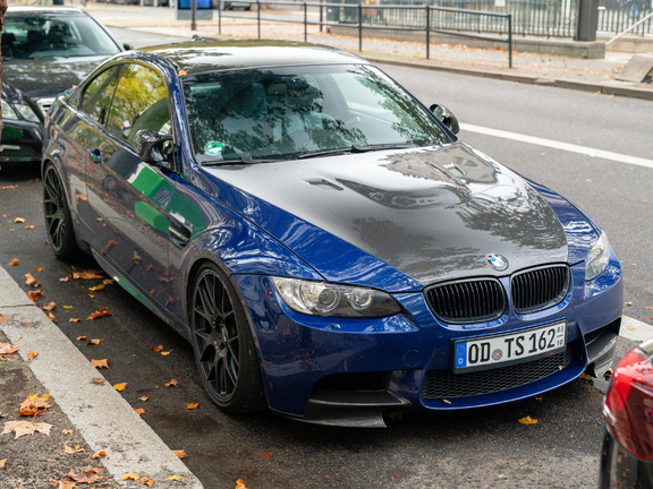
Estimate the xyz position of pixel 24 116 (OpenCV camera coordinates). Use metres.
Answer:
(-3.13, -1.33, 8.98)

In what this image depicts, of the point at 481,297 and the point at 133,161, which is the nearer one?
the point at 481,297

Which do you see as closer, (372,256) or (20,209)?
(372,256)

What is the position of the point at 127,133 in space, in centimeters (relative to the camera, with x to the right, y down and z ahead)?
(-122, -68, 531)

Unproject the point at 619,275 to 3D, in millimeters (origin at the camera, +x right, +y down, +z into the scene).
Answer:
(1426, 152, 4196)

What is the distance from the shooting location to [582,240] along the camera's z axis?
4.17 metres

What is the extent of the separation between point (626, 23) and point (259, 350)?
19313 mm

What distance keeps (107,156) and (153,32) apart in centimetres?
2531

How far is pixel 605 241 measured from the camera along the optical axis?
436cm

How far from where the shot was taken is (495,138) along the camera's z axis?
35.9 feet

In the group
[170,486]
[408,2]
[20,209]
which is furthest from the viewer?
[408,2]

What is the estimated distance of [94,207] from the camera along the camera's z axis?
5567 mm

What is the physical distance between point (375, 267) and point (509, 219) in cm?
83

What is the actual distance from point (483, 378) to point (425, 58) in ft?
55.6

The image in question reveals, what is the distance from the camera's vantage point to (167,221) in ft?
14.9

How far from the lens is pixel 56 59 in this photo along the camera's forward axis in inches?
405

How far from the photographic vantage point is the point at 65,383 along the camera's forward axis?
4.47m

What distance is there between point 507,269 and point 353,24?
23.1 m

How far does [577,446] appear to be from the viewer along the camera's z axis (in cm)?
380

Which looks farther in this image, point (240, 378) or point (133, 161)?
point (133, 161)

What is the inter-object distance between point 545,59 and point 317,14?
10137 millimetres

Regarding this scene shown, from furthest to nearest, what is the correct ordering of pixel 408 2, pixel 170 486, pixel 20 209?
pixel 408 2
pixel 20 209
pixel 170 486

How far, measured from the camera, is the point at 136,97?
17.8 ft
